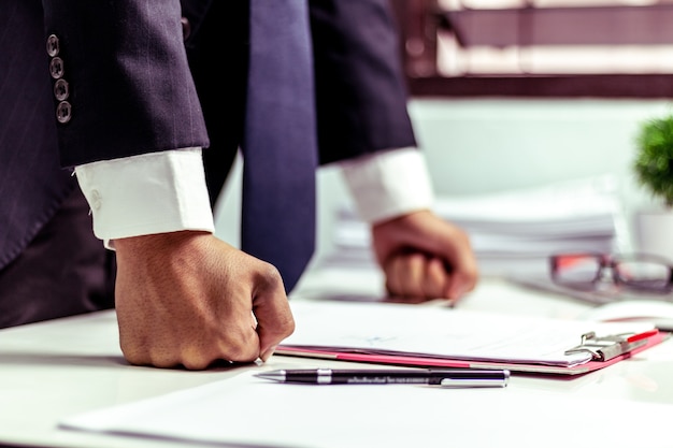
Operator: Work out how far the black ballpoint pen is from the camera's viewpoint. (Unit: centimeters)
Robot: 84 centimetres.
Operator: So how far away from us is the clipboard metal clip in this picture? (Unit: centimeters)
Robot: 94 centimetres.
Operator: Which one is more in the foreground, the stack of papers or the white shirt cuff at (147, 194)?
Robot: The white shirt cuff.
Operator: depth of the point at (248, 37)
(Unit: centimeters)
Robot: 113 centimetres.
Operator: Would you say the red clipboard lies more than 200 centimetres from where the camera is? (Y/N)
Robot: N.
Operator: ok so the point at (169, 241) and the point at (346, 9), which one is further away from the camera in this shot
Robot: The point at (346, 9).
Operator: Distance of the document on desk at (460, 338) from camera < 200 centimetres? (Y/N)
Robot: Y.
